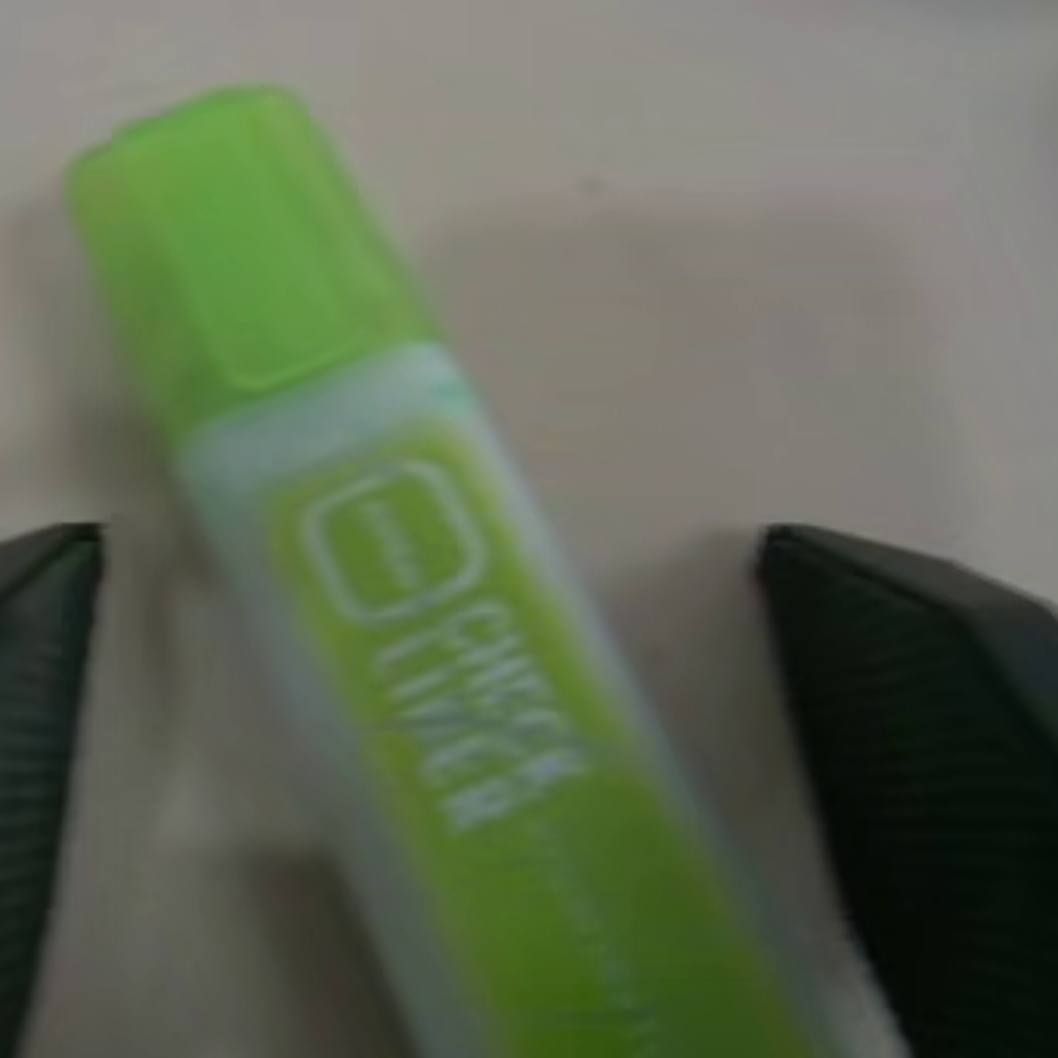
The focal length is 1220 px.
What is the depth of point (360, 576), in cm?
8.5
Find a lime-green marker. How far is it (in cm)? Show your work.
Location: (437, 728)
Opposite edges: (319, 769), (598, 622)
Size in the image = √((598 - 319)² + (769 - 622)²) = 315 px
True size ≈ 2.1 cm
Distance = focal length · true size / size in the image = 1220 · 2.1 / 315 = 8.1 cm
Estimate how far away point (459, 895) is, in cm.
7.6
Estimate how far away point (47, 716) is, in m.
0.08
